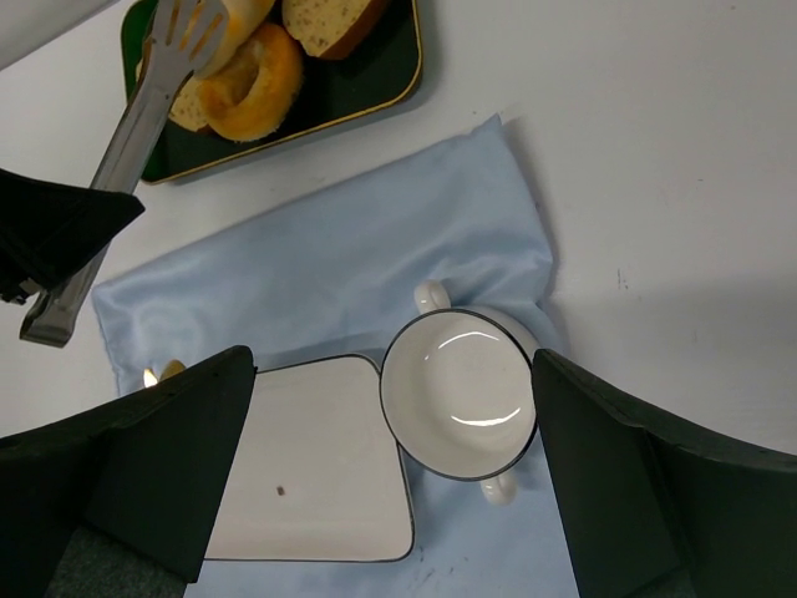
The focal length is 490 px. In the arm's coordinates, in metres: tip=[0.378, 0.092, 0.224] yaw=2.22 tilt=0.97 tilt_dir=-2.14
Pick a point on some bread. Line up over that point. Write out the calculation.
Bread: at (247, 99)
Spot straight below the gripper: (524, 331)
Offset right in the image ≈ -0.214 m
Offset up in the image ≈ 0.178 m
Image right, in the arm's axes = (cos(yaw), sin(yaw)) = (cos(2.22), sin(2.22)) = (-0.605, 0.797)
Image up, in the arm's axes = (-sin(yaw), cos(yaw)) = (-0.797, -0.605)
Move = offset right × image right + offset up × image up = -0.214 × (-0.605, 0.797) + 0.178 × (-0.797, -0.605) = (-0.012, -0.278) m
New position = tip + move = (0.378, 0.092) + (-0.012, -0.278) = (0.366, -0.186) m
Distance to move = √((-0.012)² + (-0.278)²) = 0.278 m
Already lined up (within 0.02 m)? 0.278 ≥ 0.02, so no
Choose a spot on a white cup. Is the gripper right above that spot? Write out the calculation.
White cup: at (457, 399)
Spot straight below the gripper: (524, 331)
Offset right in the image ≈ -0.054 m
Offset up in the image ≈ -0.049 m
Image right, in the arm's axes = (cos(yaw), sin(yaw)) = (cos(2.22), sin(2.22)) = (-0.605, 0.797)
Image up, in the arm's axes = (-sin(yaw), cos(yaw)) = (-0.797, -0.605)
Move = offset right × image right + offset up × image up = -0.054 × (-0.605, 0.797) + (-0.049) × (-0.797, -0.605) = (0.072, -0.013) m
New position = tip + move = (0.378, 0.092) + (0.072, -0.013) = (0.450, 0.079) m
Distance to move = √(0.072² + (-0.013)²) = 0.073 m
Lined up (within 0.02 m)? 0.073 ≥ 0.02, so no
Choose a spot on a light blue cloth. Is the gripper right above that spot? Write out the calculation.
Light blue cloth: at (308, 280)
Spot straight below the gripper: (524, 331)
Offset right in the image ≈ -0.186 m
Offset up in the image ≈ 0.036 m
Image right, in the arm's axes = (cos(yaw), sin(yaw)) = (cos(2.22), sin(2.22)) = (-0.605, 0.797)
Image up, in the arm's axes = (-sin(yaw), cos(yaw)) = (-0.797, -0.605)
Move = offset right × image right + offset up × image up = -0.186 × (-0.605, 0.797) + 0.036 × (-0.797, -0.605) = (0.084, -0.170) m
New position = tip + move = (0.378, 0.092) + (0.084, -0.170) = (0.462, -0.078) m
Distance to move = √(0.084² + (-0.170)²) = 0.190 m
Lined up (within 0.02 m)? 0.190 ≥ 0.02, so no
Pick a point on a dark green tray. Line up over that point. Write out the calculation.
Dark green tray: at (358, 86)
Spot straight below the gripper: (524, 331)
Offset right in the image ≈ -0.137 m
Offset up in the image ≈ 0.188 m
Image right, in the arm's axes = (cos(yaw), sin(yaw)) = (cos(2.22), sin(2.22)) = (-0.605, 0.797)
Image up, in the arm's axes = (-sin(yaw), cos(yaw)) = (-0.797, -0.605)
Move = offset right × image right + offset up × image up = -0.137 × (-0.605, 0.797) + 0.188 × (-0.797, -0.605) = (-0.067, -0.223) m
New position = tip + move = (0.378, 0.092) + (-0.067, -0.223) = (0.311, -0.131) m
Distance to move = √((-0.067)² + (-0.223)²) = 0.233 m
Already lined up (within 0.02 m)? 0.233 ≥ 0.02, so no
